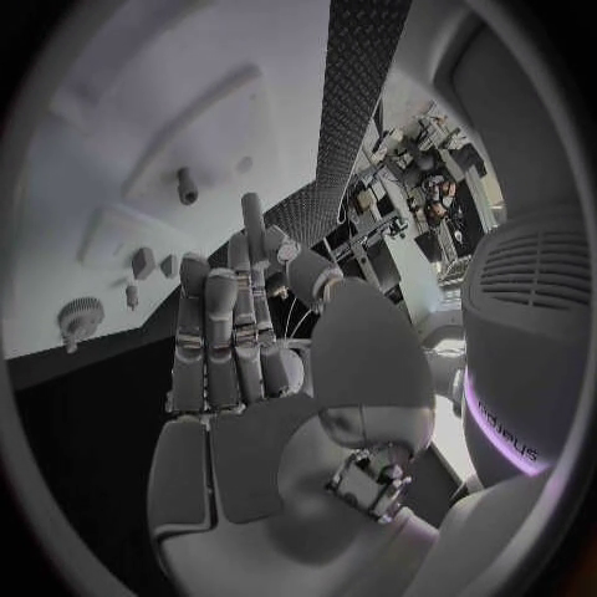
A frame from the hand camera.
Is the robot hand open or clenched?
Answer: Open
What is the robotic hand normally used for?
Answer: Grasping and handling objects
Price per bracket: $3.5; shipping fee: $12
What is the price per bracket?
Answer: $3.5
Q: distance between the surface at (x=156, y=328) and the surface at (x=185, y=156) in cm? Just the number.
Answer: 38.9
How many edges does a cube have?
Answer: 12 edges
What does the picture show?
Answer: A wrist camera view of a grey robotic hand beside a pale surface holding several small grey parts, with a cluttered room in the background.
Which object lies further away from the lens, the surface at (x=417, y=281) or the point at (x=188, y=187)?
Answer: surface at (x=417, y=281)
